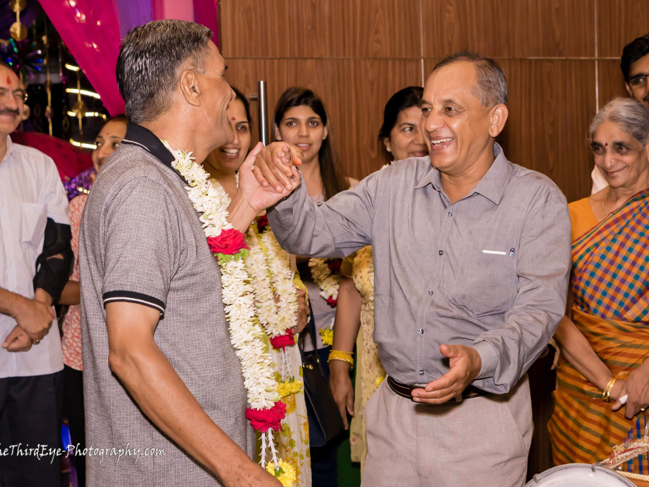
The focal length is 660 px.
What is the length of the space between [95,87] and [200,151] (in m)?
2.15

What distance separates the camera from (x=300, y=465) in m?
2.65

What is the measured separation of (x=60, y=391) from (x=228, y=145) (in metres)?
1.39

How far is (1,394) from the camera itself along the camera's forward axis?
289cm

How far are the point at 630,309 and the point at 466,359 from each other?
1555 mm

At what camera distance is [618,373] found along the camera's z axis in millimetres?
2661

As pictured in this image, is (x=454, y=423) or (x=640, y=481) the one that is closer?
(x=640, y=481)

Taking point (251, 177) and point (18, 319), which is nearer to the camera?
point (251, 177)

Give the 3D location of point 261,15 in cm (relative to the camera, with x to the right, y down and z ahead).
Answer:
(-35, -129, 372)

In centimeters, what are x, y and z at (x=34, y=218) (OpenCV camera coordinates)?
(-135, -12, 305)

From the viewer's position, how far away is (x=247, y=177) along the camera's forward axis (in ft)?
6.17

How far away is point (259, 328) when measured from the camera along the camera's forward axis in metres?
1.76

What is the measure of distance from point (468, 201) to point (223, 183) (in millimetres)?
1278

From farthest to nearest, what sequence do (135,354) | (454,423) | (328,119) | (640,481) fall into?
(328,119) → (454,423) → (640,481) → (135,354)

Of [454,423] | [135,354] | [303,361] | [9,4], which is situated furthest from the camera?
[9,4]

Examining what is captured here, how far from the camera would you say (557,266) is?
5.74 feet

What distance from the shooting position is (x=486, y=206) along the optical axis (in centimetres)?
191

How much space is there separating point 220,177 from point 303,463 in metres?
1.26

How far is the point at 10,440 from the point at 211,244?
6.41ft

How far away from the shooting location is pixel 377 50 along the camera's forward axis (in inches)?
156

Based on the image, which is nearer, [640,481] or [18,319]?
[640,481]

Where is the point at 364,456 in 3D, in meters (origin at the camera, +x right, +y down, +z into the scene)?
(0.18, 0.94, 2.90)

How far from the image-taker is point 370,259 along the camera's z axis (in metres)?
2.87
